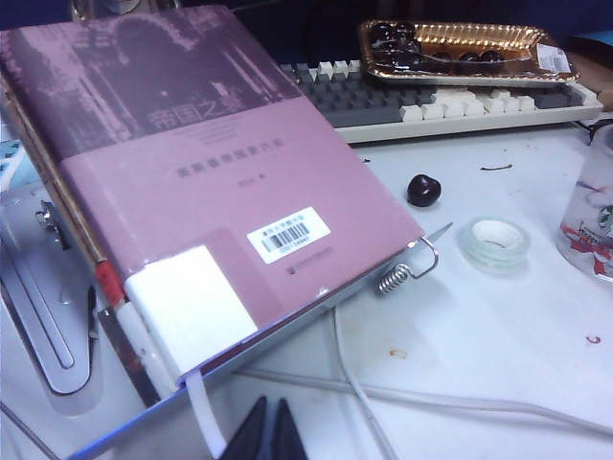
(1) Who is nearer to the camera, the metal book stand at (394, 279) or the pink book at (192, 183)?
A) the metal book stand
B) the pink book
Solution: B
(2) Estimate depth: pixel (280, 63).
A) 23.8 in
B) 37.4 in
Solution: A
(3) hey which is further back, pixel (548, 115) or pixel (511, 300)
A) pixel (548, 115)
B) pixel (511, 300)
Solution: A
(4) Tell me how far into the scene pixel (79, 437) sits, measured from the camera.
A) 6.0 in
B) 8.6 in
Solution: B
(5) Find the real distance, not the image one, between the pink book at (192, 183) and the metal book stand at (394, 279).
A) 23.9 in
B) 5.3 in
C) 50.6 in
D) 11.3 in
Solution: B
(6) Which one is deeper in the image, pixel (209, 104) or pixel (265, 310)?
A) pixel (209, 104)
B) pixel (265, 310)
Solution: A
(7) Could you tell me how far apart pixel (79, 437) and pixel (209, 104) really are?
A) 7.4 in
B) 3.9 in
Solution: A
(8) If I'm looking through this camera, how far away is pixel (549, 267)?
A) 6.5 in
B) 24.1 in
C) 12.5 in
Solution: C
